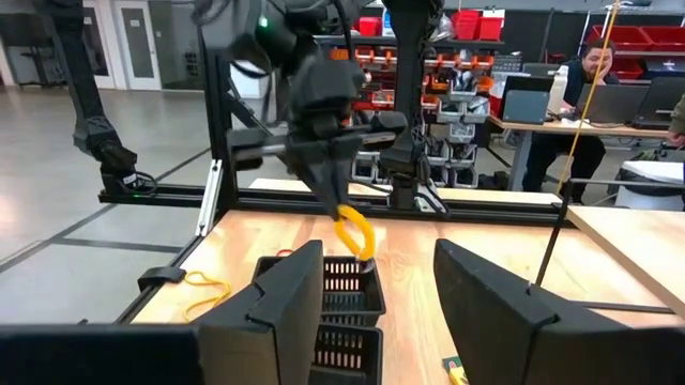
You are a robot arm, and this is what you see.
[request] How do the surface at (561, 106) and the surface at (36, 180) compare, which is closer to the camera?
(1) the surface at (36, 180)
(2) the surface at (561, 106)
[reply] 2
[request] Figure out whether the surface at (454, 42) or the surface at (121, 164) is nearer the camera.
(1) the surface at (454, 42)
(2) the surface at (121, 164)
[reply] 2
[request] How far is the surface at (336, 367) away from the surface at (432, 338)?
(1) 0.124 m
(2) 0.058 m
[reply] 1
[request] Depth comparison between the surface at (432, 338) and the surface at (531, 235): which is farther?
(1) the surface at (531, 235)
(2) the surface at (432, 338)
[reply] 1
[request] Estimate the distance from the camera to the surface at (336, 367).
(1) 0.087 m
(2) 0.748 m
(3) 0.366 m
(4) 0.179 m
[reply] 3
